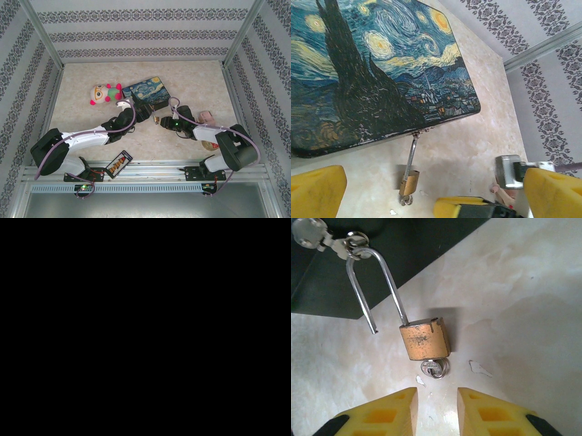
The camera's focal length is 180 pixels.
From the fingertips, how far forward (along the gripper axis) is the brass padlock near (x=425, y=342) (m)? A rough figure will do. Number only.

0.03

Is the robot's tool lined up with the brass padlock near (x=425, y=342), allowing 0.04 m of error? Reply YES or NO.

YES

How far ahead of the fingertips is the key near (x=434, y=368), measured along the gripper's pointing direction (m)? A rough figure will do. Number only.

0.03

